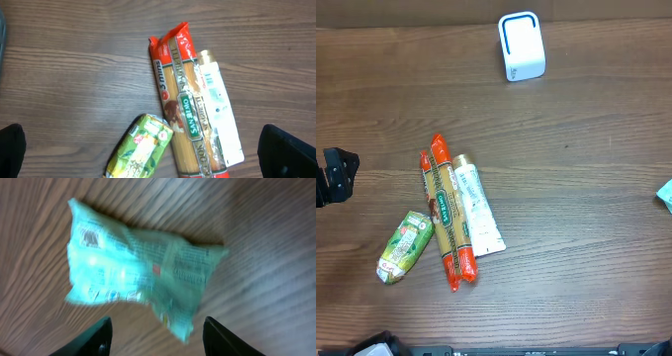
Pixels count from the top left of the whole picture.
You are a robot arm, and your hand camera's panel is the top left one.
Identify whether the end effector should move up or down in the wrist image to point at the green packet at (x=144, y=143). down
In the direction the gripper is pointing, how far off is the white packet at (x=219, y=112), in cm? 23.7
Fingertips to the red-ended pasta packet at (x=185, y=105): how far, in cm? 28.9
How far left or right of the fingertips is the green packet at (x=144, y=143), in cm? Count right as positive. +1.1
